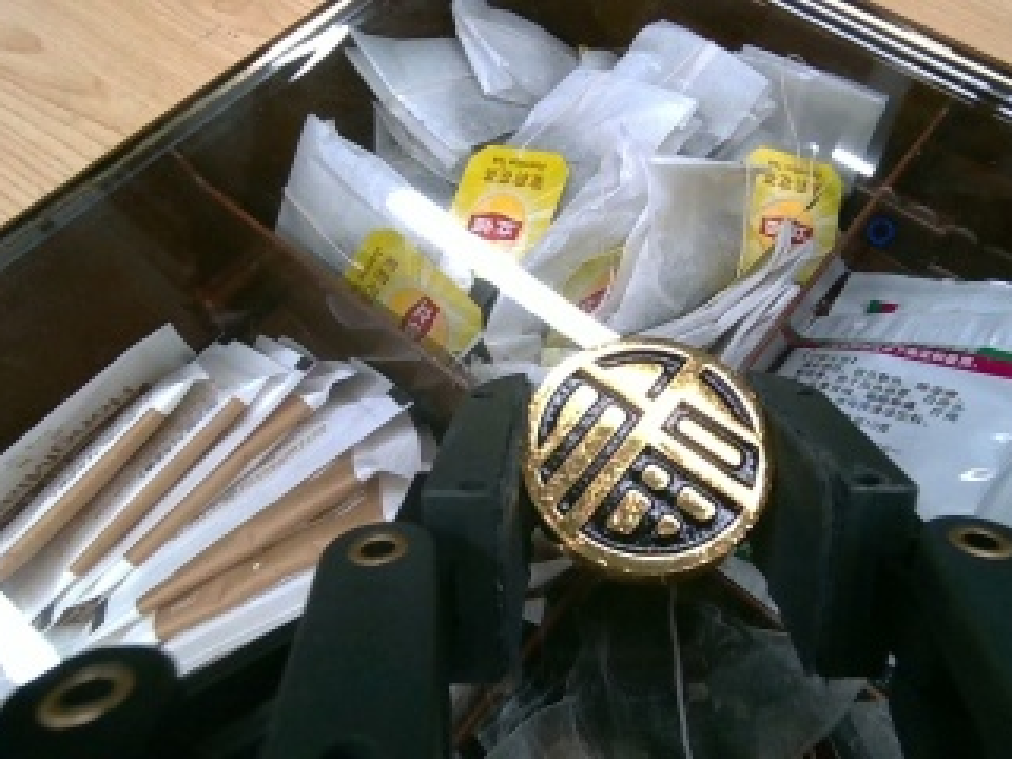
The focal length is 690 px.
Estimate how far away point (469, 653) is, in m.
0.072
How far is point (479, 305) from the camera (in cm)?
14.7
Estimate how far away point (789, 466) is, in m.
0.081
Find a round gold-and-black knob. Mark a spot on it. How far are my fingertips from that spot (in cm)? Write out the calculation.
Where the fingertips would meet: at (631, 419), depth ~ 11.2 cm
Round gold-and-black knob: at (643, 460), depth ~ 8.5 cm
Forward = object depth - fingertip depth = 8.5 - 11.2 = -2.7 cm
Right of the fingertips ~ -0.1 cm
Down from the fingertips ~ 0.3 cm
Distance = sqrt(forward**2 + right**2 + down**2) = sqrt((-2.7)**2 + (-0.1)**2 + 0.3**2) = 2.7 cm
